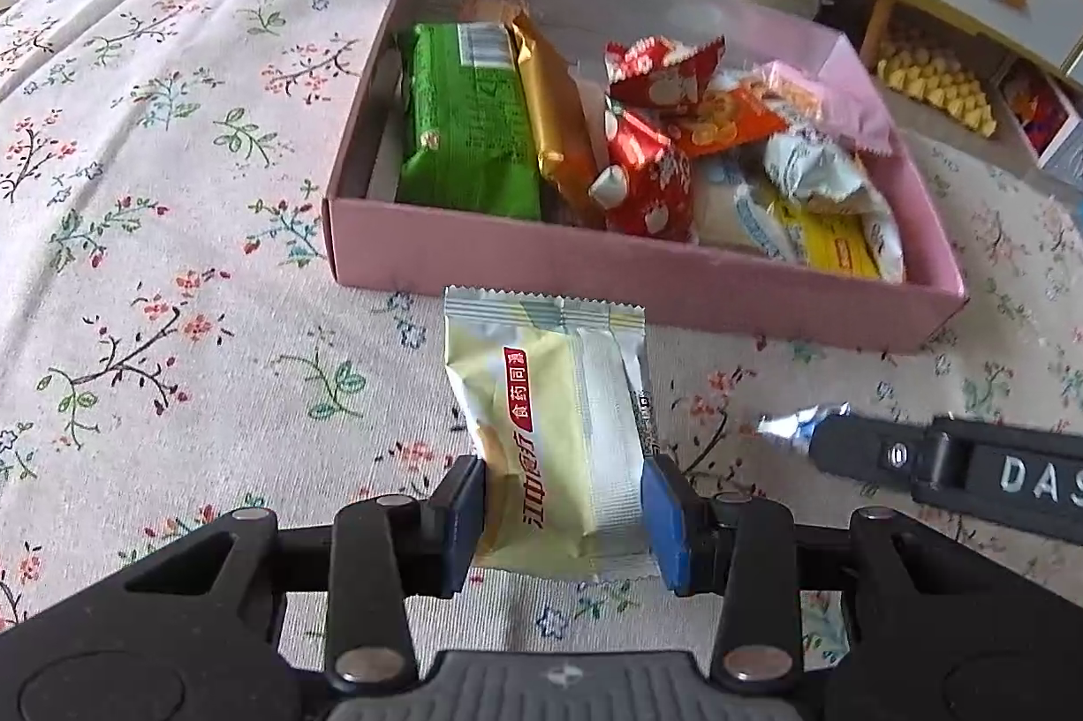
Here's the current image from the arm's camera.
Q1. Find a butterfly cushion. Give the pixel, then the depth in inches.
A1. I can't answer that: there isn't a butterfly cushion in the photo.

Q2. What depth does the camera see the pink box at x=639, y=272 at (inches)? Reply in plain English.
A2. The z-distance from the camera to the pink box at x=639, y=272 is 8.5 inches.

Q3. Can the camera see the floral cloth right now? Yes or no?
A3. yes

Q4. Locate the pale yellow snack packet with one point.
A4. x=547, y=439

